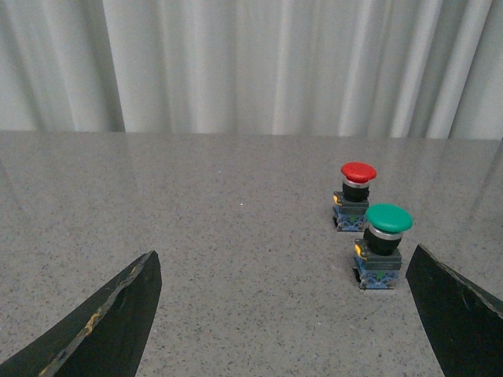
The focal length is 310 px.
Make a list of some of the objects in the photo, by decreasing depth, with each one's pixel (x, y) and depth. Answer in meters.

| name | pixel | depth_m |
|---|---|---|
| red push button | [355, 172] | 0.336 |
| green push button | [389, 218] | 0.259 |

